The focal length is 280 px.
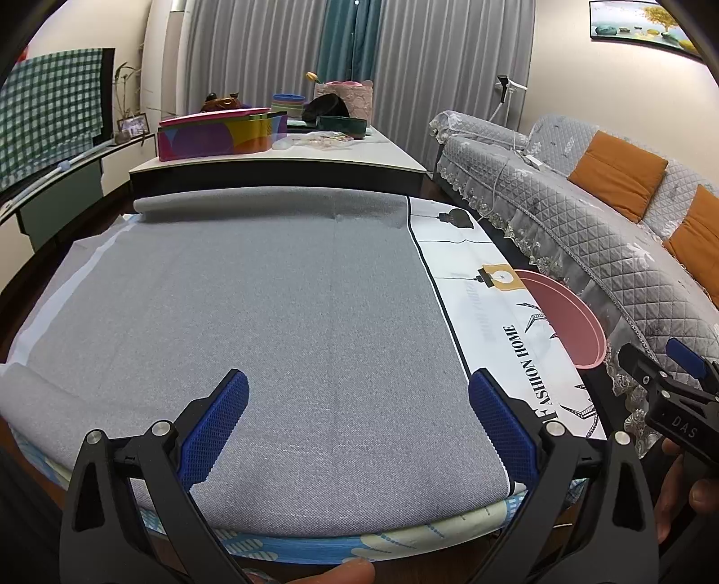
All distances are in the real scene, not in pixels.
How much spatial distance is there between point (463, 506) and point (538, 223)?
0.91 meters

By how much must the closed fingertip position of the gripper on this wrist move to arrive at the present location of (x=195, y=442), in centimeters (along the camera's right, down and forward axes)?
(-4.8, 1.0, -6.8)

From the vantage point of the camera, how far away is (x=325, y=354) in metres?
0.24

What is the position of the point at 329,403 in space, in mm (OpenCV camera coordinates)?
(-23, 84, 200)

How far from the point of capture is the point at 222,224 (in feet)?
1.35

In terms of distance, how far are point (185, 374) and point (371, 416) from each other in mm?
160

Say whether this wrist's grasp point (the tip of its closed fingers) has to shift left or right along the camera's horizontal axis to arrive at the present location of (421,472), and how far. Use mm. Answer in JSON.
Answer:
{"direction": "right", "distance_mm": 43}

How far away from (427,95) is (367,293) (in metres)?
2.23

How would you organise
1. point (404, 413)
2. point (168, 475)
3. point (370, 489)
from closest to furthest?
1. point (168, 475)
2. point (370, 489)
3. point (404, 413)

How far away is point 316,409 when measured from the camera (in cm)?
19.4

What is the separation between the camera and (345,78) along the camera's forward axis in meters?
1.66

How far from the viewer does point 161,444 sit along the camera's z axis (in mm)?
54

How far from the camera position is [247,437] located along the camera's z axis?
165 mm

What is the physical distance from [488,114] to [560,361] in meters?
2.42

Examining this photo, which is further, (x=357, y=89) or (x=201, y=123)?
(x=357, y=89)

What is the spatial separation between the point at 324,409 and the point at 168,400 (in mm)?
130

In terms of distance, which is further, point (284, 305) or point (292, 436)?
point (284, 305)

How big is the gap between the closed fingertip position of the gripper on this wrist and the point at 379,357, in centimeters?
11.7

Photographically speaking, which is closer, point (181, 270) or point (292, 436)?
point (292, 436)

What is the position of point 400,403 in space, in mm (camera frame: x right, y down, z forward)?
(32, 88, 206)

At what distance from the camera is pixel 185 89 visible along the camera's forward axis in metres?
1.44

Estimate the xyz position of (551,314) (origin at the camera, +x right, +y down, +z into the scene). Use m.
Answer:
(0.407, 0.046, 0.486)

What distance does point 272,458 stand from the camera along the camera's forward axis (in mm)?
157

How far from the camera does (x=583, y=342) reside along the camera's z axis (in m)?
0.40

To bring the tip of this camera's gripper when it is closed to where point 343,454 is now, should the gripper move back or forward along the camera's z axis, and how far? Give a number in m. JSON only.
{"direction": "forward", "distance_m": 0.036}

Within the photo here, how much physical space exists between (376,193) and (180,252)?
32.7cm

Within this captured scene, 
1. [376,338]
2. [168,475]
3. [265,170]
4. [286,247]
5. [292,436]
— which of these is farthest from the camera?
[265,170]
